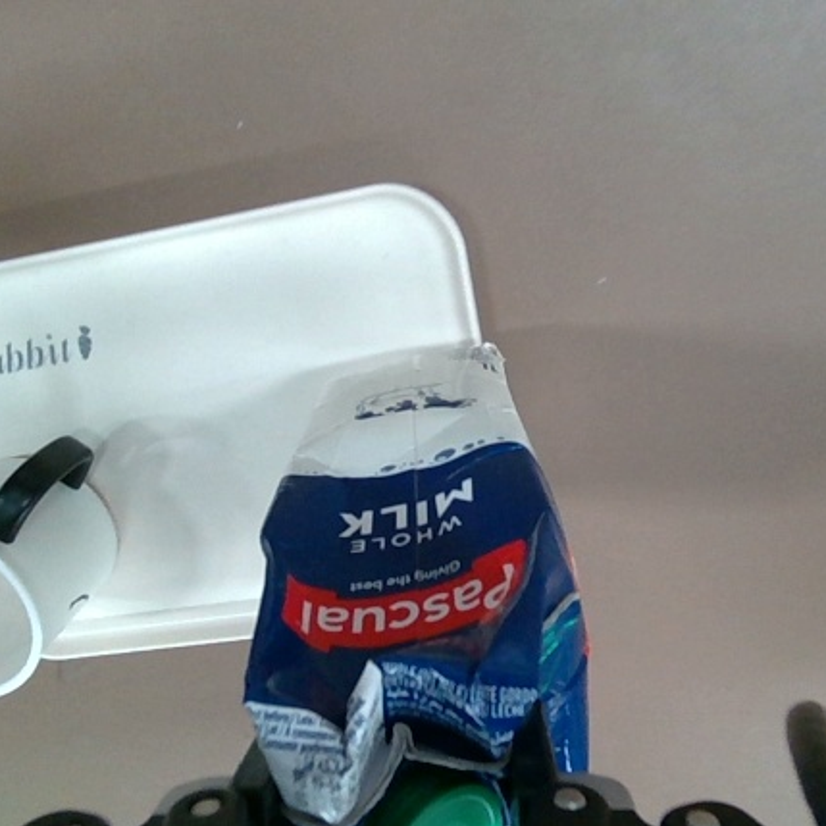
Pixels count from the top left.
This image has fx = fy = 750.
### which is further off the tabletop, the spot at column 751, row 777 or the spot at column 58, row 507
the spot at column 58, row 507

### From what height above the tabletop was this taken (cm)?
35.2 cm

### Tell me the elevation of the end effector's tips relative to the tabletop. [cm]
22.6 cm

